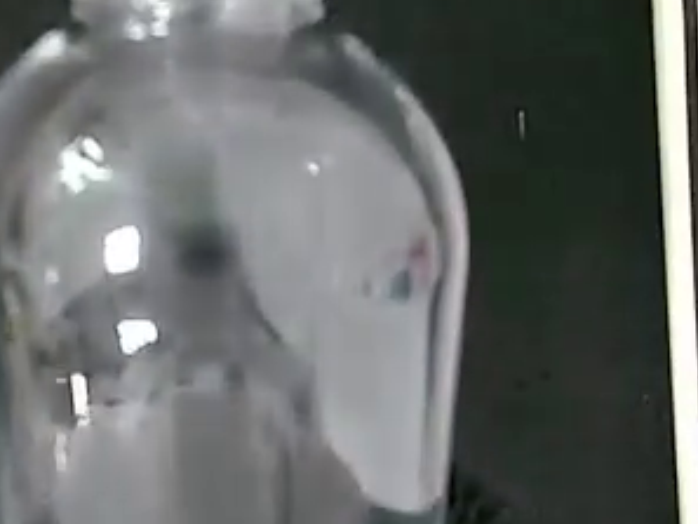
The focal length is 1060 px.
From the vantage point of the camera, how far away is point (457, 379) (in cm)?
16.7

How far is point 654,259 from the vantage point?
0.546 ft

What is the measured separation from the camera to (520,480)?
17.5 centimetres

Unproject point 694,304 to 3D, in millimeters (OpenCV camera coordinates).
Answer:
(52, 7, 166)

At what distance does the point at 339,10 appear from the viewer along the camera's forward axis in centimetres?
14.8

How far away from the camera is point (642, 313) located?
169mm

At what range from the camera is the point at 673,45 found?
0.501ft

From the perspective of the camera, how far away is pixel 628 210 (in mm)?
163

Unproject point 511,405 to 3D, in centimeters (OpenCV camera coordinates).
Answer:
(2.6, 2.3, 17.1)

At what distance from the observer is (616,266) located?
166 mm

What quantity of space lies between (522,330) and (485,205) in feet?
0.070

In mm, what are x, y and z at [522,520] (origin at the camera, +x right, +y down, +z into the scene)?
(29, 43, 178)

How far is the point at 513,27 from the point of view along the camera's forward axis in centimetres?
15.3
